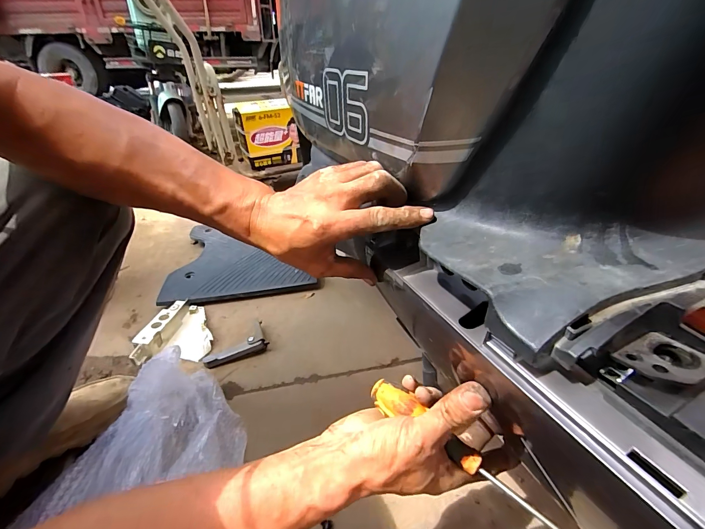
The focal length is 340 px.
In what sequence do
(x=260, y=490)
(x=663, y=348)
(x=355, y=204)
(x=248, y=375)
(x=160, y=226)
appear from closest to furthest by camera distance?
(x=663, y=348) < (x=260, y=490) < (x=355, y=204) < (x=248, y=375) < (x=160, y=226)

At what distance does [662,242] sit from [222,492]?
0.36 m

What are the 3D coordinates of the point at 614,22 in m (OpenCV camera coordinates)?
(0.144, -0.133, 0.189)

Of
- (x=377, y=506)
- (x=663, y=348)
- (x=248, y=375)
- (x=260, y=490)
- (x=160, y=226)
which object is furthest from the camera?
(x=160, y=226)

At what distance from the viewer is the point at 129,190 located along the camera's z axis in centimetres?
32.9

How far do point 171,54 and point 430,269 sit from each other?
6.870 ft

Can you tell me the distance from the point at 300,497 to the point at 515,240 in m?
0.24

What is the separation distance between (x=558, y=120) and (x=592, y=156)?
3.3 centimetres

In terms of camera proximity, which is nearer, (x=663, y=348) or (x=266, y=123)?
(x=663, y=348)

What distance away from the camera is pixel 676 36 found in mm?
195

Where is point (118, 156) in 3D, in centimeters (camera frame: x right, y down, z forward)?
(-21.3, -9.8, 31.3)

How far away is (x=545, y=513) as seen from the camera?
1.448ft

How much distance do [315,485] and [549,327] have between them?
19.4cm

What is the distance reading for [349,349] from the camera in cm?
70.4

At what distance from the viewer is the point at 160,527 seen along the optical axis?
220mm

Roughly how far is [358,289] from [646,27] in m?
0.72

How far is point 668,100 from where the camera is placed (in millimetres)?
212

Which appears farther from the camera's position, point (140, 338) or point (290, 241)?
point (140, 338)

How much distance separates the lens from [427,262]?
1.078 ft

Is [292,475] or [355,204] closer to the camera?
[292,475]

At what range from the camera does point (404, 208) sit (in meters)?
0.30

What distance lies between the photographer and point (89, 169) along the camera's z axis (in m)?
0.31

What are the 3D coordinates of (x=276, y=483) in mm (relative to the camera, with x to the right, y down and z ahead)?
(-55, 159, 248)
